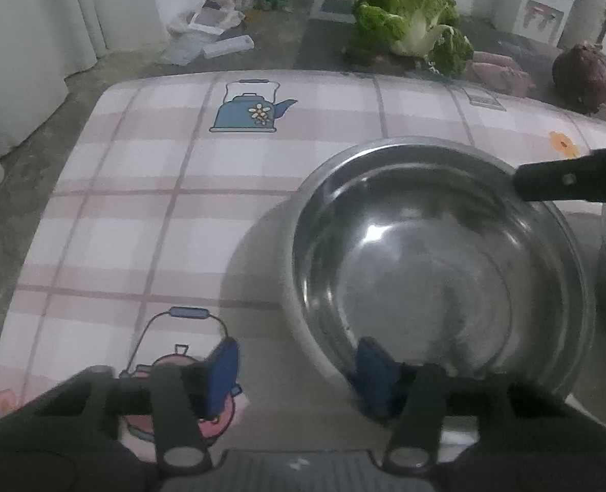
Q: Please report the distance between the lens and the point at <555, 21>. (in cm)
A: Somewhere near 124.8 centimeters.
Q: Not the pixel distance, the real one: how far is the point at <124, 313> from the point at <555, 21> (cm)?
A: About 197.8 centimeters apart.
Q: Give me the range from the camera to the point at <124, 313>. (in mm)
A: The point at <124, 313> sits about 201 millimeters away.
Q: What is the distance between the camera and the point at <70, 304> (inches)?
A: Maybe 8.0 inches.
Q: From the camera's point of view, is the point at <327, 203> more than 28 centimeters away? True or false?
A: False.
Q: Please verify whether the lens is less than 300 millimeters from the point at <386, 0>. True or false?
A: False.
